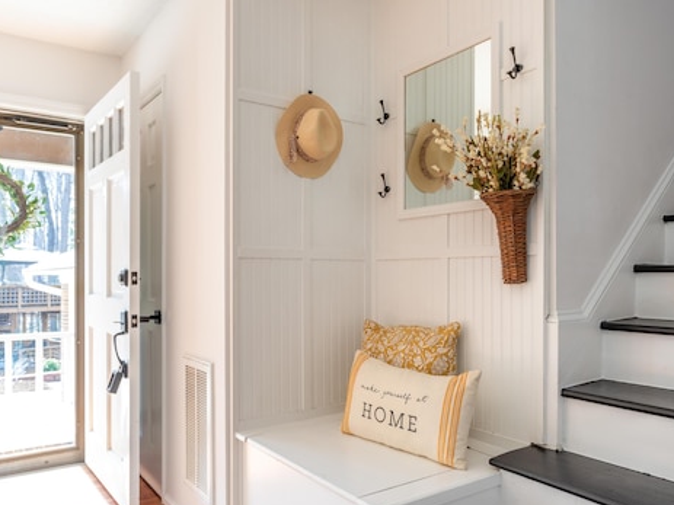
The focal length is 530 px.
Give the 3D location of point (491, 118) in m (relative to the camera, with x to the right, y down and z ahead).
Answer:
(0.56, -0.48, 1.94)

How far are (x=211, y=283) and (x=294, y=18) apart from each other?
1.19 metres

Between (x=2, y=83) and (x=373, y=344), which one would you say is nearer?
(x=373, y=344)

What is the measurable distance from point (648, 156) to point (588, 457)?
47.5 inches

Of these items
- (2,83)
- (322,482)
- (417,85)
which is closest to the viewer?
(322,482)

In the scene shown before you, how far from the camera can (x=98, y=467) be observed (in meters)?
2.96

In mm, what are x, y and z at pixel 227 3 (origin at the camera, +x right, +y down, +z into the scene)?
(-437, -994, 2162)

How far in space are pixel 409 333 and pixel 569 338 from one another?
598 millimetres

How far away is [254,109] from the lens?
219cm

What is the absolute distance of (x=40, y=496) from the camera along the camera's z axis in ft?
9.09

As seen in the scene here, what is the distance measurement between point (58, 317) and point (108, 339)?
963 mm

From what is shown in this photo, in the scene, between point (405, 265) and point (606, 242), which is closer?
point (606, 242)

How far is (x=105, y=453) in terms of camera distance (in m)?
2.83

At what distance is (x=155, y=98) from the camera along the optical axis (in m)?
2.92

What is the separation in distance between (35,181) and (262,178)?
6.43 feet

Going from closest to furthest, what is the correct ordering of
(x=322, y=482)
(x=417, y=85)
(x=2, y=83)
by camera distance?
1. (x=322, y=482)
2. (x=417, y=85)
3. (x=2, y=83)

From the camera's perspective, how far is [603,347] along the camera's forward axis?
1880 millimetres

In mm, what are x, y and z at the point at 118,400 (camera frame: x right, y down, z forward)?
(-1099, 750, 2631)

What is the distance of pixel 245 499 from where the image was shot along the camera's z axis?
2.04 m

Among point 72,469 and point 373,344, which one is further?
point 72,469

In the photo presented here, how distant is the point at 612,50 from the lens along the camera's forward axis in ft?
6.41

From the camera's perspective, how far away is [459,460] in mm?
1652

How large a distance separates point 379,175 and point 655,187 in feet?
3.75
